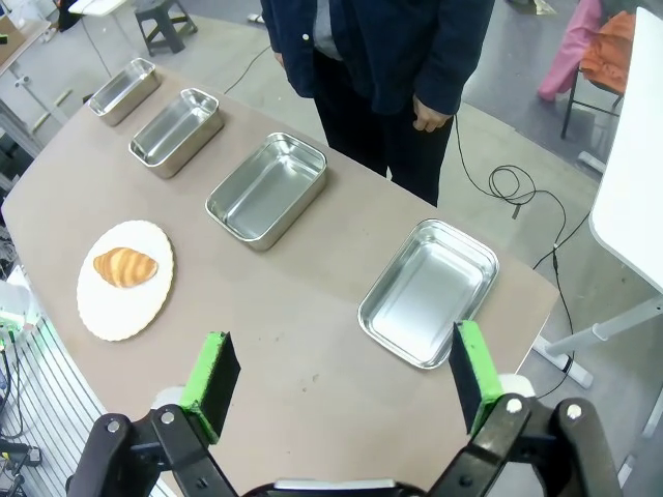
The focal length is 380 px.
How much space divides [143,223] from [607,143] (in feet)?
6.962

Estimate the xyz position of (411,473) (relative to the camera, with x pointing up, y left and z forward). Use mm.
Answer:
(-284, -104, 426)

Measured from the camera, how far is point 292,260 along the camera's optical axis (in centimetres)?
56.9

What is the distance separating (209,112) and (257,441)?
23.77 inches

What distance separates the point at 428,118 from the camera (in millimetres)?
669

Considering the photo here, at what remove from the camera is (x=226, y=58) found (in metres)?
2.214

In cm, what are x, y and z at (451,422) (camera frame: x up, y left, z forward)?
(-22.0, -15.7, 44.5)

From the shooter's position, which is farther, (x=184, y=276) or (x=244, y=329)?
(x=184, y=276)

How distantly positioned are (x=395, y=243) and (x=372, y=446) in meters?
0.292

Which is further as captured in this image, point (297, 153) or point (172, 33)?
point (172, 33)

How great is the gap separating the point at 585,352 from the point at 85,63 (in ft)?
12.785

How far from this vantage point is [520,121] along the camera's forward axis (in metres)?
1.690

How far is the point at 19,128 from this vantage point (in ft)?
6.102

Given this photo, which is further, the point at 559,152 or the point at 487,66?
the point at 487,66

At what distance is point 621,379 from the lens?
1.118 metres

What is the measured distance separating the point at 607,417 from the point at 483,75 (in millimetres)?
1841

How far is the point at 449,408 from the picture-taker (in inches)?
17.84

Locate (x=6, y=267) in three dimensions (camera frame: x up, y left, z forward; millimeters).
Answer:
(-77, 2131, 1790)

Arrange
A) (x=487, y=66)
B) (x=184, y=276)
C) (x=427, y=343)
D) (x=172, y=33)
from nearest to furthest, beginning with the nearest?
(x=427, y=343) < (x=184, y=276) < (x=487, y=66) < (x=172, y=33)

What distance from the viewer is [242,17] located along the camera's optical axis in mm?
2415

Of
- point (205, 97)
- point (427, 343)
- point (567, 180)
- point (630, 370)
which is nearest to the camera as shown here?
point (427, 343)

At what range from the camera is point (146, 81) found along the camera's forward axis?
0.755 meters

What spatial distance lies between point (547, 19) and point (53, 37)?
197.54 inches
